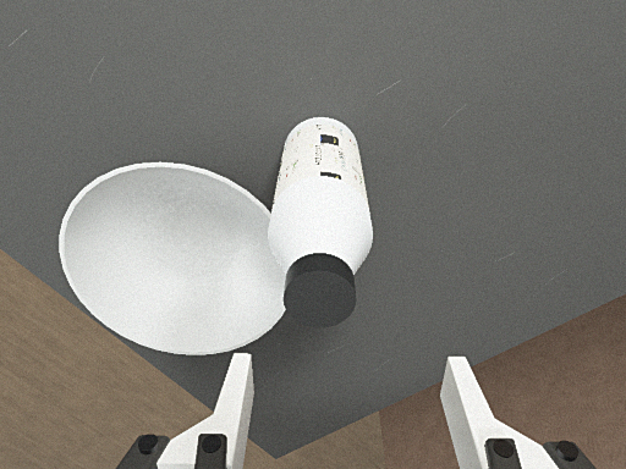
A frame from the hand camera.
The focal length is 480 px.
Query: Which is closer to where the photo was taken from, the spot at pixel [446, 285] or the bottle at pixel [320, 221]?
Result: The bottle at pixel [320, 221]
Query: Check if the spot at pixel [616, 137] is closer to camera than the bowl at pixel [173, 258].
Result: Yep
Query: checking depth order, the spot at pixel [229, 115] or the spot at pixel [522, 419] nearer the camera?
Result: The spot at pixel [229, 115]
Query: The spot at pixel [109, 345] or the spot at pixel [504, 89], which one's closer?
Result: The spot at pixel [504, 89]
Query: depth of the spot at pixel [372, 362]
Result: Approx. 438mm
